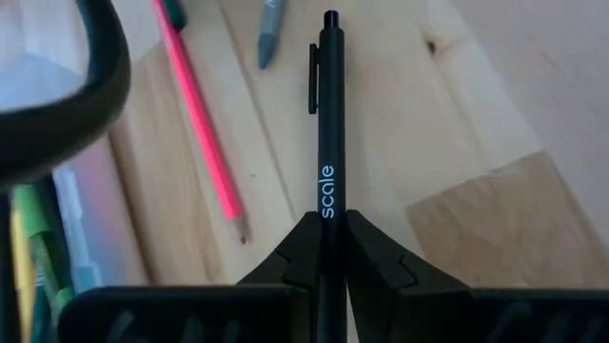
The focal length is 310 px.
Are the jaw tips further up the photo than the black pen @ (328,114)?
no
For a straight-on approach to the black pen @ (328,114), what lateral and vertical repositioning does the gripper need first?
left 0.002 m, up 0.038 m
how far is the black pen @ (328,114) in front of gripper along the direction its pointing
around 0.013 m
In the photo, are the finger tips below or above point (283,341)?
above
